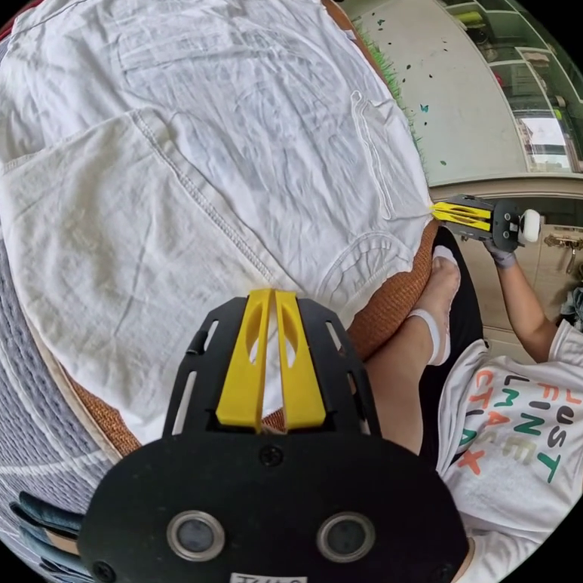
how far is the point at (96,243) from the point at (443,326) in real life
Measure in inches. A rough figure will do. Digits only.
27
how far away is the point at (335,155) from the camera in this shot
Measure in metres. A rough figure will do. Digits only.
0.33
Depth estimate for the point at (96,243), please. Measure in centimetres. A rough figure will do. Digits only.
14
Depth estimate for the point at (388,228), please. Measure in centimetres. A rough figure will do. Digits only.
41
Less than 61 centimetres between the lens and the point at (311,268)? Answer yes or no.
Yes
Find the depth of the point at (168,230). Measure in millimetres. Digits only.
190
